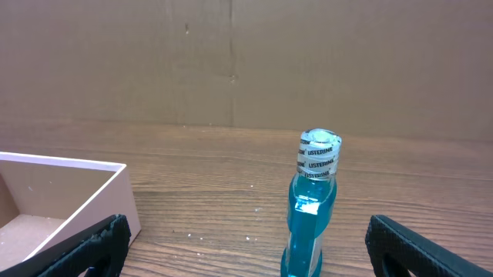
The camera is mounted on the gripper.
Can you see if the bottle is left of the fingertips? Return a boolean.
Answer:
false
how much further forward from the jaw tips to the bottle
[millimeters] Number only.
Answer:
90
